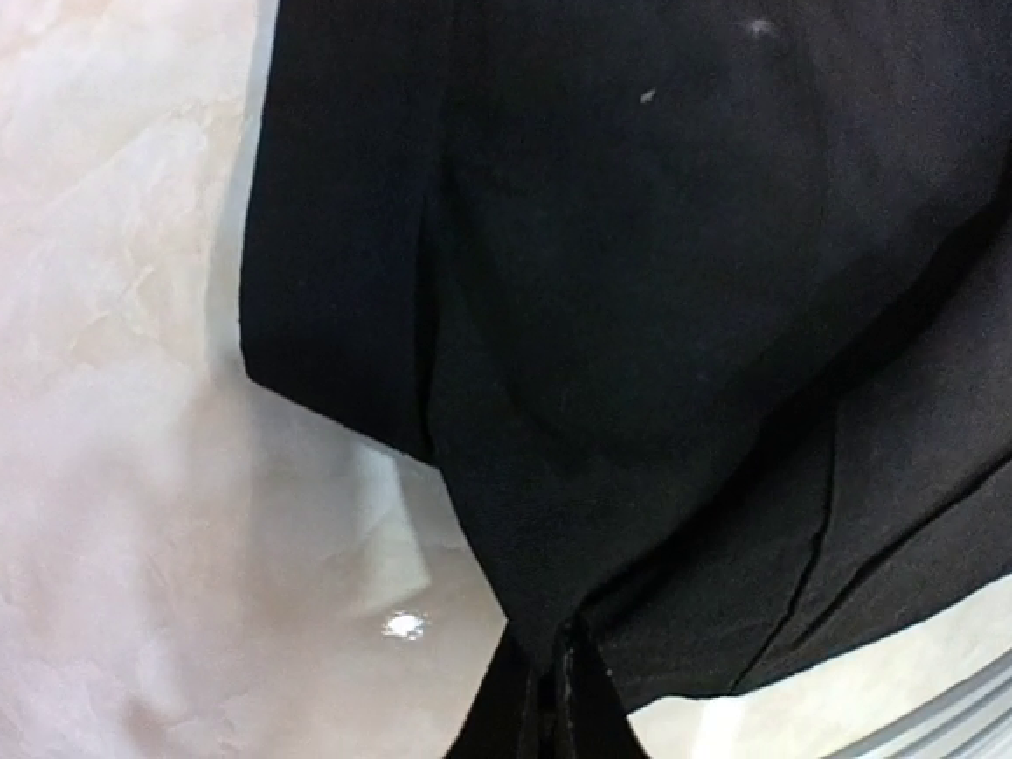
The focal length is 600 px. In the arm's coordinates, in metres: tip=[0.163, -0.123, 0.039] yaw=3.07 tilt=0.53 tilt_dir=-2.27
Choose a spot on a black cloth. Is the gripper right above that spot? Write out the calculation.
Black cloth: pixel (691, 233)
Where the gripper would land: (494, 560)
Gap right in the picture ~ 0.039 m
Gap up in the picture ~ 0.073 m
Picture right, in the arm's axes = (cos(yaw), sin(yaw)) = (cos(3.07), sin(3.07)) = (-0.997, 0.072)
Picture up, in the arm's axes = (-sin(yaw), cos(yaw)) = (-0.072, -0.997)
Move = gap right * picture right + gap up * picture up = 0.039 * (-0.997, 0.072) + 0.073 * (-0.072, -0.997) = (-0.044, -0.070) m
Target = tip + move = (0.163, -0.123) + (-0.044, -0.070) = (0.119, -0.193) m
Distance to move = sqrt((-0.044)**2 + (-0.070)**2) = 0.083 m
Lined up (within 0.02 m)? 0.083 >= 0.02, so no
